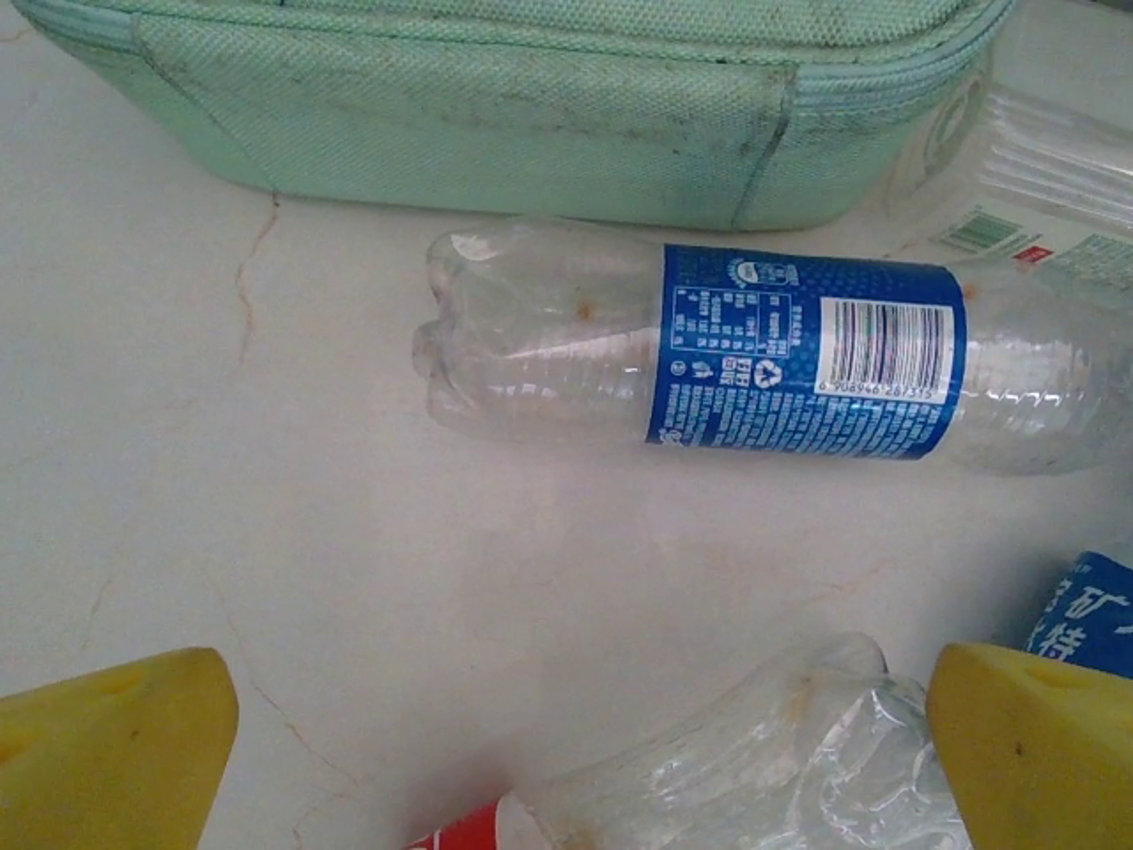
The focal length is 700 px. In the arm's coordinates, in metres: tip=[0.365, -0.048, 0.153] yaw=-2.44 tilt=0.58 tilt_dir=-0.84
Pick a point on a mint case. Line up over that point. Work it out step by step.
Mint case: at (496, 108)
Spot straight below the gripper: (588, 587)
Offset right in the image ≈ -0.020 m
Offset up in the image ≈ 0.122 m
Image right, in the arm's axes = (cos(yaw), sin(yaw)) = (cos(-2.44), sin(-2.44)) = (-0.764, -0.645)
Image up, in the arm's axes = (-sin(yaw), cos(yaw)) = (0.645, -0.764)
Move = offset right × image right + offset up × image up = -0.020 × (-0.764, -0.645) + 0.122 × (0.645, -0.764) = (0.094, -0.080) m
Target = tip + move = (0.365, -0.048) + (0.094, -0.080) = (0.459, -0.128) m
Length of the move = √(0.094² + (-0.080)²) = 0.123 m
Lined up before moving (within 0.02 m)? 0.123 ≥ 0.02, so no
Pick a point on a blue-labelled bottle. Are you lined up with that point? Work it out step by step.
Blue-labelled bottle: at (778, 355)
Spot straight below the gripper: (588, 587)
Offset right in the image ≈ 0.049 m
Offset up in the image ≈ 0.062 m
Image right, in the arm's axes = (cos(yaw), sin(yaw)) = (cos(-2.44), sin(-2.44)) = (-0.764, -0.645)
Image up, in the arm's axes = (-sin(yaw), cos(yaw)) = (0.645, -0.764)
Move = offset right × image right + offset up × image up = 0.049 × (-0.764, -0.645) + 0.062 × (0.645, -0.764) = (0.003, -0.079) m
Target = tip + move = (0.365, -0.048) + (0.003, -0.079) = (0.368, -0.127) m
Length of the move = √(0.003² + (-0.079)²) = 0.079 m
Lined up (within 0.02 m)? 0.079 ≥ 0.02, so no
